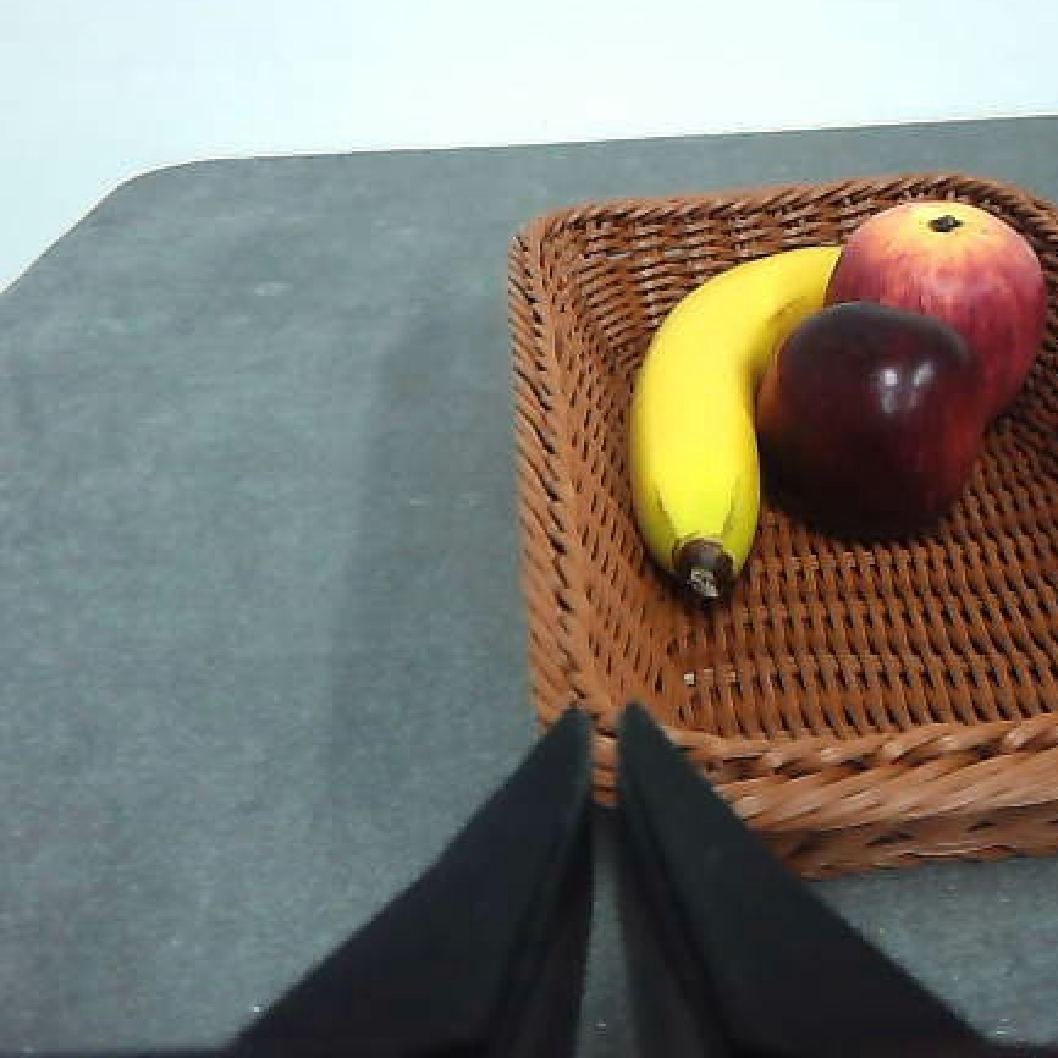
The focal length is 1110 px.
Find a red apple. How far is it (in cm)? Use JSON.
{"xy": [946, 262], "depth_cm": 33.5}
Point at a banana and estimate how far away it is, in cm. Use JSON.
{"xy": [692, 409], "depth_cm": 31.3}
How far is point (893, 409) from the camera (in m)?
0.29
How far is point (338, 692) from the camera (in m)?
0.30
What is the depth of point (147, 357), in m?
0.48
